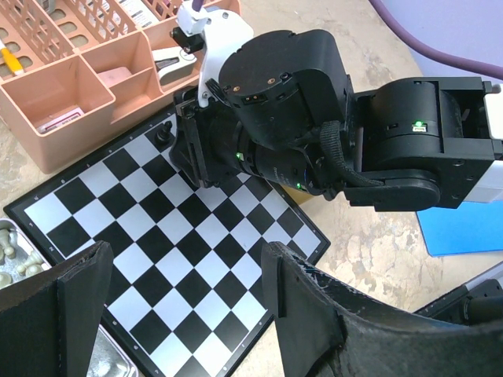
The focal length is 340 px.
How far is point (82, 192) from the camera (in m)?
0.36
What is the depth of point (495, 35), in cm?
65.4
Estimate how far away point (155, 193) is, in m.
0.39
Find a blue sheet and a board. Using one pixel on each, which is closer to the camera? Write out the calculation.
Blue sheet: pixel (473, 228), depth ~ 59.7 cm
Board: pixel (185, 317), depth ~ 35.7 cm
Depths: 35.7 < 59.7
Closer: board
